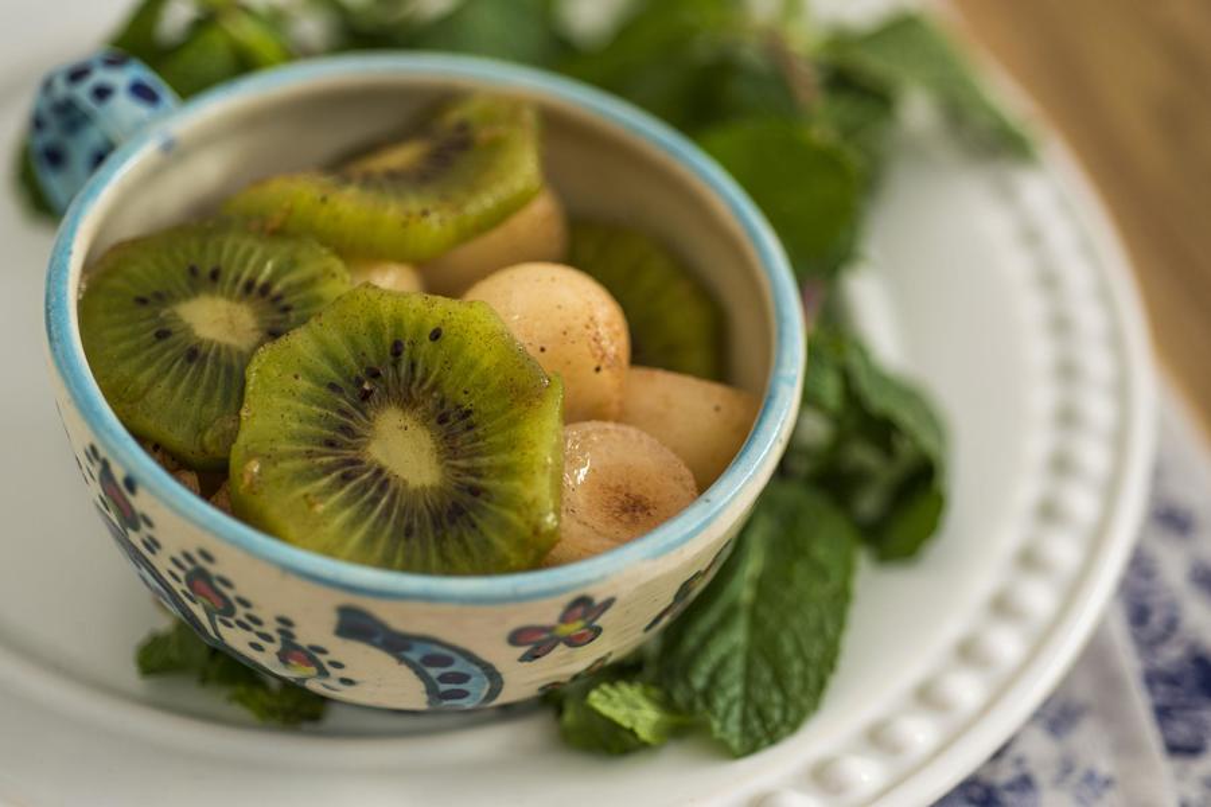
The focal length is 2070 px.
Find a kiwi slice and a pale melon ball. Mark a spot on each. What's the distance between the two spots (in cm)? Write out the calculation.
Kiwi slice: at (402, 439), depth: about 28.6 cm
Pale melon ball: at (565, 332), depth: about 30.2 cm
Difference in the image plane: about 2.7 cm
Depth difference = 30.2 - 28.6 = 1.6 cm
Distance = sqrt(difference in the image plane^2 + depth difference^2) = sqrt(2.7^2 + 1.6^2) = 3.1 cm
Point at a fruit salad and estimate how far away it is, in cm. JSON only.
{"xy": [419, 358], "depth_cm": 28.8}
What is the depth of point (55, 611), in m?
0.318
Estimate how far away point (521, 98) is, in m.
0.337
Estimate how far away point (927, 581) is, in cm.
34.4
